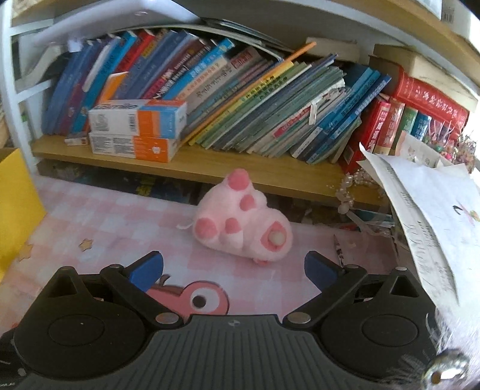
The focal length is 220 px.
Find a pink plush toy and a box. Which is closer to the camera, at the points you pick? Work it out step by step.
Pink plush toy: at (234, 221), depth ≈ 21.5 cm
Box: at (144, 118), depth ≈ 27.1 cm
Comparison: 21.5 < 27.1
Closer: pink plush toy
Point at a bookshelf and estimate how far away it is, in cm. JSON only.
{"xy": [287, 176], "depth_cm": 31.8}
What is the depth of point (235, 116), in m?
0.309
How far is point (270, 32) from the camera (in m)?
0.346
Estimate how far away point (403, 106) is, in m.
0.295
